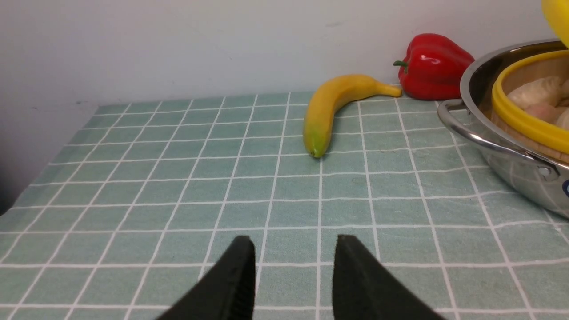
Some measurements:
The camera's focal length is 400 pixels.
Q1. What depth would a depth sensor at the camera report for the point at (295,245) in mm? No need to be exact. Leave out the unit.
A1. 346

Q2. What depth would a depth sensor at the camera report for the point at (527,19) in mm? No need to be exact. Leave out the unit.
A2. 515

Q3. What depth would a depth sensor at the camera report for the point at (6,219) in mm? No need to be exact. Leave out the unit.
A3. 420

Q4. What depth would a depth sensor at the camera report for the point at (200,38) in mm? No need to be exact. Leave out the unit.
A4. 555

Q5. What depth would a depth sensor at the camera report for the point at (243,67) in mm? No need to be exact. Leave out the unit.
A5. 580

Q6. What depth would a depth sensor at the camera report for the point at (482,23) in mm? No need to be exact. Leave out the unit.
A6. 522

